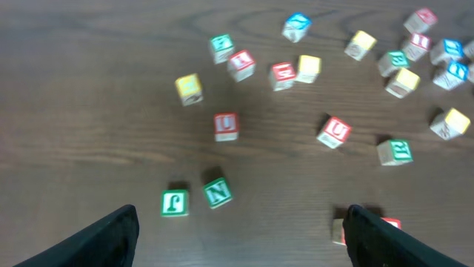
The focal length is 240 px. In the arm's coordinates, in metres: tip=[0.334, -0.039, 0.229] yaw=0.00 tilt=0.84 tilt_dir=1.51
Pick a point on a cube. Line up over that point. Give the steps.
Cube: at (449, 124)
Going straight down, the gripper lands at: (223, 227)
Error right in the picture ≈ 0.329 m
Error up in the picture ≈ 0.144 m
Picture right, in the arm's axes = (cos(yaw), sin(yaw)) = (cos(0.00), sin(0.00)) = (1.000, 0.000)
Picture up, in the arm's axes = (-sin(yaw), cos(yaw)) = (0.000, 1.000)
Move = error right × picture right + error up × picture up = 0.329 × (1.000, 0.000) + 0.144 × (0.000, 1.000) = (0.329, 0.144) m
Goal = tip + move = (0.334, -0.039) + (0.329, 0.144) = (0.663, 0.105) m
Distance to move = √(0.329² + 0.144²) = 0.359 m
Lined up before moving (within 0.02 m)? 0.359 ≥ 0.02, so no
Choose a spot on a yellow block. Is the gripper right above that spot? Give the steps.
Yellow block: at (363, 39)
Going straight down, the gripper lands at: (223, 227)
Error right in the picture ≈ 0.221 m
Error up in the picture ≈ 0.293 m
Picture right, in the arm's axes = (cos(yaw), sin(yaw)) = (cos(0.00), sin(0.00)) = (1.000, 0.000)
Picture up, in the arm's axes = (-sin(yaw), cos(yaw)) = (0.000, 1.000)
Move = error right × picture right + error up × picture up = 0.221 × (1.000, 0.000) + 0.293 × (0.000, 1.000) = (0.221, 0.293) m
Goal = tip + move = (0.334, -0.039) + (0.221, 0.293) = (0.555, 0.254) m
Distance to move = √(0.221² + 0.293²) = 0.367 m
Lined up (within 0.02 m)? 0.367 ≥ 0.02, so no
